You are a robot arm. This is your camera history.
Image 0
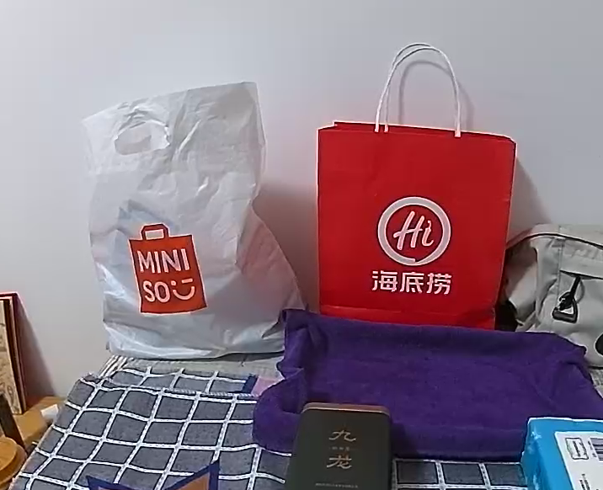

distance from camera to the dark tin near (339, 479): 13.3 inches
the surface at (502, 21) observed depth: 24.7 inches
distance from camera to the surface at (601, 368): 23.3 inches
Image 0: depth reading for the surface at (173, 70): 27.6 inches
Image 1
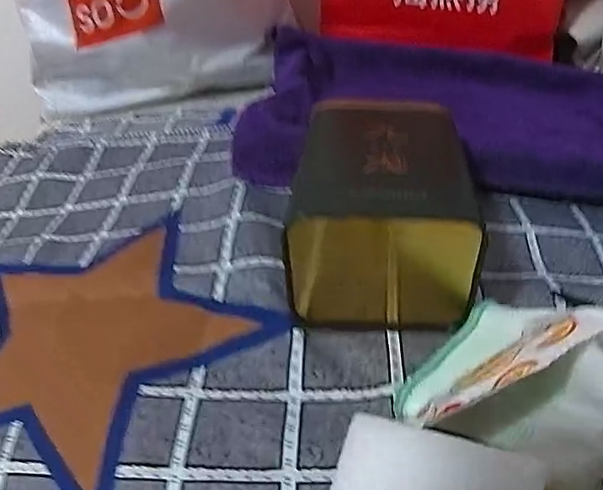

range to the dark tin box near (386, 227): 7.7 inches
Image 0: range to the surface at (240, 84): 20.6 inches
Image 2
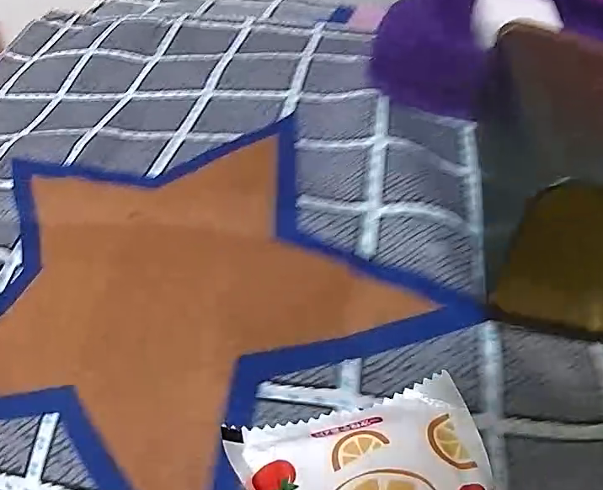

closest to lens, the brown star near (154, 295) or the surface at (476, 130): the brown star near (154, 295)
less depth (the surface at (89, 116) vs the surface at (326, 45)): the surface at (89, 116)
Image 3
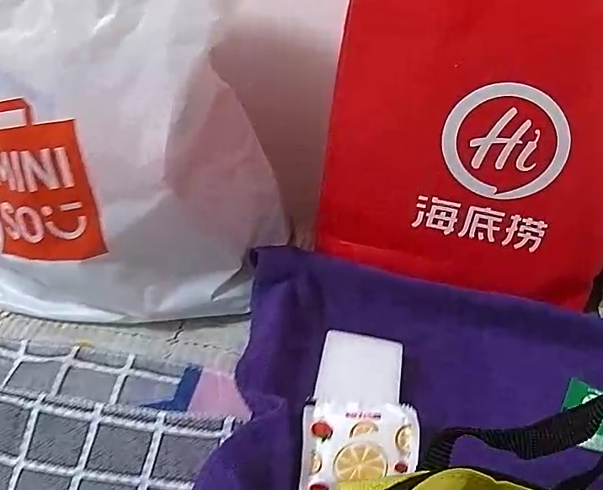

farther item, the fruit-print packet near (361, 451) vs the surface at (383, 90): the surface at (383, 90)
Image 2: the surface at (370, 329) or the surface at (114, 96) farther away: the surface at (114, 96)
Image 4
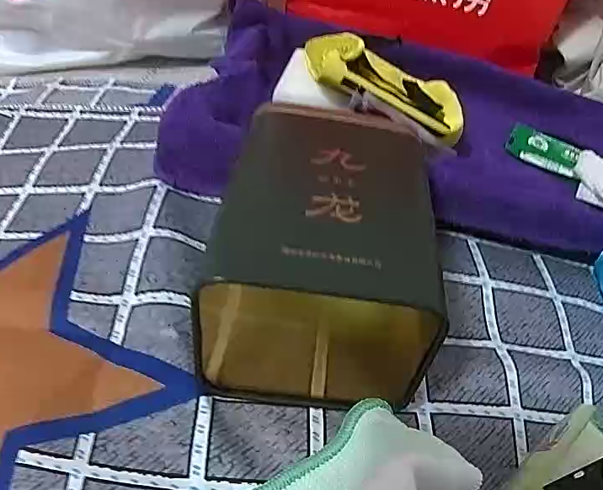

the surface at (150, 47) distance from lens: 14.6 inches
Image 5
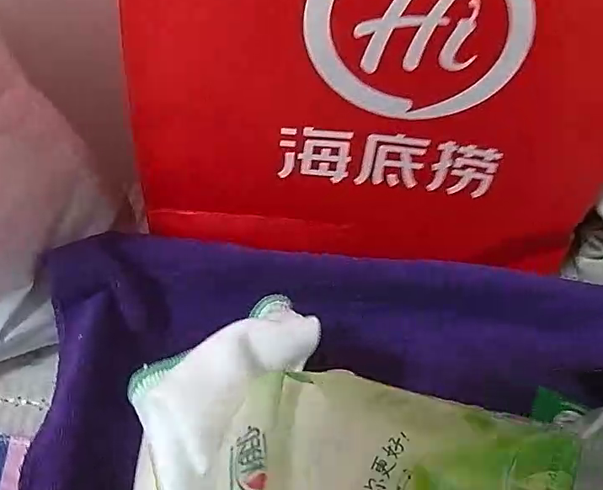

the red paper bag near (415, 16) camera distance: 7.0 inches
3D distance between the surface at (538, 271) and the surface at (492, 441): 7.8 inches
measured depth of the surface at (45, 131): 8.3 inches
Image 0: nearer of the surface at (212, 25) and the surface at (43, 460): the surface at (43, 460)
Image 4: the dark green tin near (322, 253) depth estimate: 6.3 inches
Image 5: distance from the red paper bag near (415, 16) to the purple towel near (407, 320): 5.9 inches
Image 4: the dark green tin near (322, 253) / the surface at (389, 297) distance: 1.0 inches
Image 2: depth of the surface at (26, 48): 11.3 inches
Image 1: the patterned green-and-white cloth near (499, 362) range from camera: 6.2 inches
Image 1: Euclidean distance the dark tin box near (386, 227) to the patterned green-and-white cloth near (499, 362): 2.6 inches
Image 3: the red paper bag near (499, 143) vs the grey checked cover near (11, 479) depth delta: 2.5 inches
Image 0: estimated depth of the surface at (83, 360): 33.9 inches
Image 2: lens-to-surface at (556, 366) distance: 5.8 inches
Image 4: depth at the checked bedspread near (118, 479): 6.1 inches
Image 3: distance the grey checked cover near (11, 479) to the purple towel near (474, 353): 13.0 inches
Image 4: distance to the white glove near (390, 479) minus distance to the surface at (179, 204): -6.8 inches
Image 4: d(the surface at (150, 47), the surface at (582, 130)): 14.3 inches
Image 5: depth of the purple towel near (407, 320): 10.2 inches
